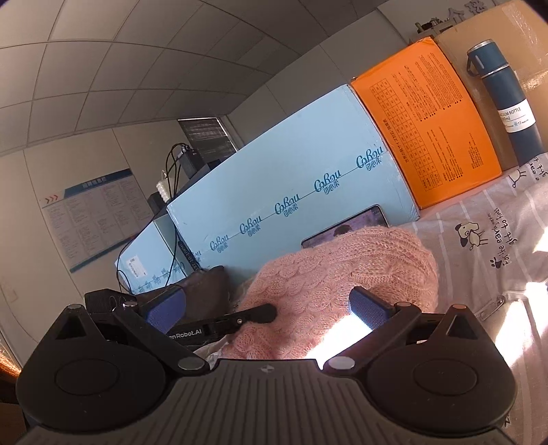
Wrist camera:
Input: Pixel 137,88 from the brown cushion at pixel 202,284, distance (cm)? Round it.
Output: 254
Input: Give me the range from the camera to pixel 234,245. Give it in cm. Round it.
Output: 51
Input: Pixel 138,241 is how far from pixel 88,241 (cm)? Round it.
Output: 174
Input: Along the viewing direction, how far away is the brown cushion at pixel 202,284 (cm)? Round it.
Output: 49
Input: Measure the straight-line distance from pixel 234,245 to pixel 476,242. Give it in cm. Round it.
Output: 42
